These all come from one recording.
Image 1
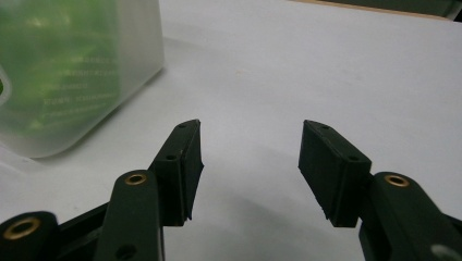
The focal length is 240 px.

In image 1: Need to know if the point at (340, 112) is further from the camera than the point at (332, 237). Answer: Yes
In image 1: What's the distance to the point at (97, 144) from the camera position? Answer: Depth: 15.4 centimeters.
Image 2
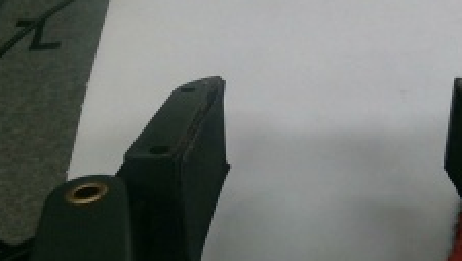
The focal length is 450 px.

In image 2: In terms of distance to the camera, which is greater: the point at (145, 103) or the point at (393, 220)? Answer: The point at (145, 103) is more distant.
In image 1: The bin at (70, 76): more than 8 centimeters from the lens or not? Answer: Yes
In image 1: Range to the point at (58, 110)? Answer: Looks like 12.7 centimeters.
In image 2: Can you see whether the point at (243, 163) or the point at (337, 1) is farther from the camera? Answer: The point at (337, 1) is more distant.
